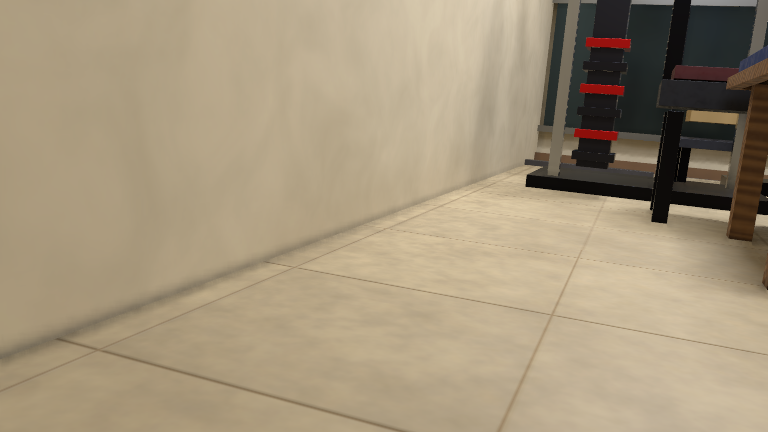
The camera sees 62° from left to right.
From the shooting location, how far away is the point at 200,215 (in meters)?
1.52

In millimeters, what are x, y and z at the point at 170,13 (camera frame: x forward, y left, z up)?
(1332, 442, 419)

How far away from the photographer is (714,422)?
1042 millimetres

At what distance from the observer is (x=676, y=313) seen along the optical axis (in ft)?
5.34

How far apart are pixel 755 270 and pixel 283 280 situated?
1.62 meters

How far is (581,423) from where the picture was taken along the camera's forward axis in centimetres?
100.3

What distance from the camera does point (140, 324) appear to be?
1271 mm

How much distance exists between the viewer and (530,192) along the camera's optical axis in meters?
3.87

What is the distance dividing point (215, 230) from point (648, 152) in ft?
17.82

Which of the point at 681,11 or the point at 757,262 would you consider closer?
the point at 757,262

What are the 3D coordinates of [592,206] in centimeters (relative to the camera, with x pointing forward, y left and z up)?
(347.3, -112.5, 5.1)

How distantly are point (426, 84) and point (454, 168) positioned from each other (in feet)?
2.52

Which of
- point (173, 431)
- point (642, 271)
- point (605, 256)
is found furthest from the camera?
point (605, 256)

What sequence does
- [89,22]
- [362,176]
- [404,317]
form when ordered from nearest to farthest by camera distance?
[89,22], [404,317], [362,176]

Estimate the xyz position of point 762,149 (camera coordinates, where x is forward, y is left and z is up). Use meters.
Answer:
(2.698, -1.587, 0.279)

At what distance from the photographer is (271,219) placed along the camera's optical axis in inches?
71.82

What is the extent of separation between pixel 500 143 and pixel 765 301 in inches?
119.36

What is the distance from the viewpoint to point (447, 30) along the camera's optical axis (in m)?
3.14

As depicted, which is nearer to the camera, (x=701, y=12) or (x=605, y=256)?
(x=605, y=256)

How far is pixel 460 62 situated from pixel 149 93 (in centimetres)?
237.2

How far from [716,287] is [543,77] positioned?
4645mm

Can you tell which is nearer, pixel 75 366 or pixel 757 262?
pixel 75 366

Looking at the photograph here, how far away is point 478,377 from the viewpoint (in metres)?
1.15
